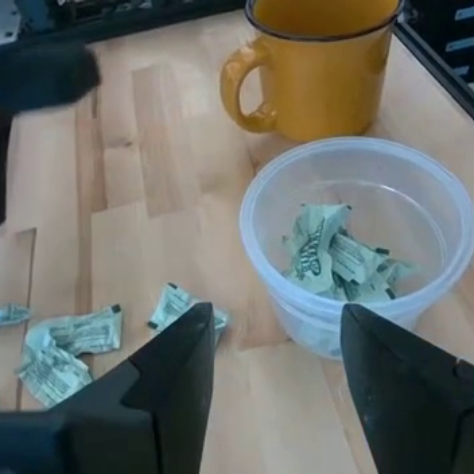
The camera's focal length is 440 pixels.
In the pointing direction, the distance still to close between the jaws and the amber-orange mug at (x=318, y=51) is 22.0 cm.
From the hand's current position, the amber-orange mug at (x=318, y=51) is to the right.
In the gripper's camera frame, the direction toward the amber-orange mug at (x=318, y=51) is up.
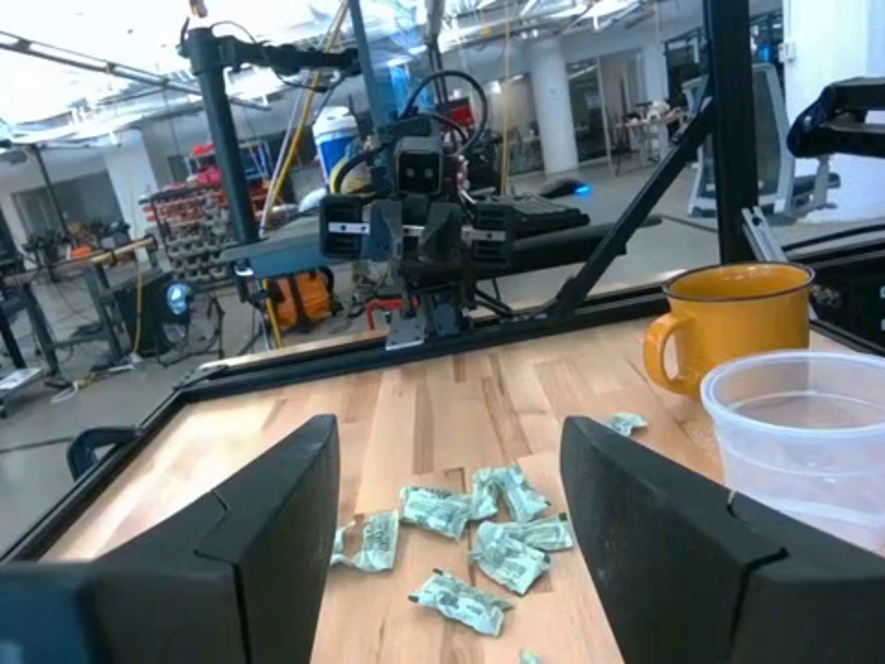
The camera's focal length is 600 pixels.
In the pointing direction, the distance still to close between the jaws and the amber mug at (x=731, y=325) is 26.5 cm.
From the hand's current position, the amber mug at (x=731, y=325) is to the right.
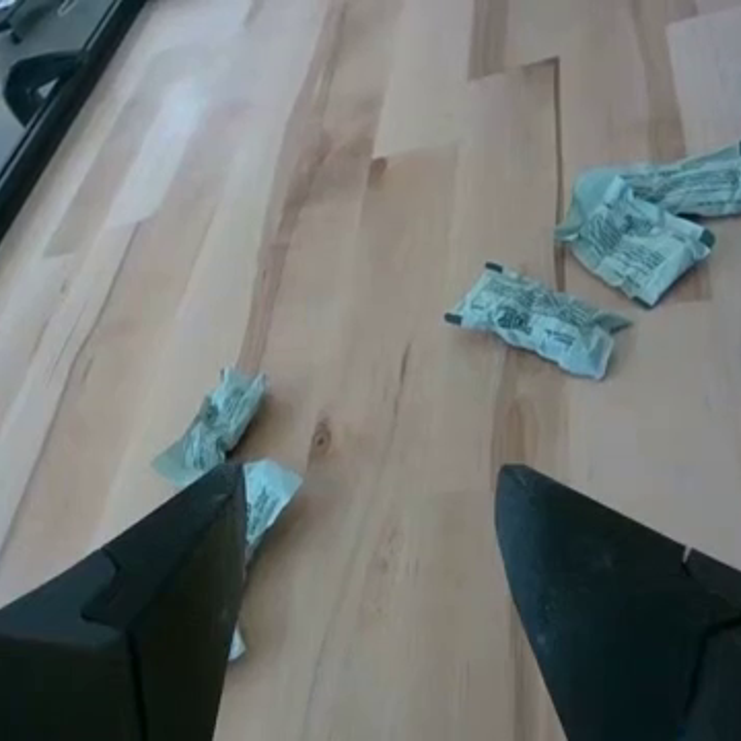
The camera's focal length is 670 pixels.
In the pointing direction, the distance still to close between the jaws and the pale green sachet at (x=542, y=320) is 11.3 cm.
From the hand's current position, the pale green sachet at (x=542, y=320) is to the right.
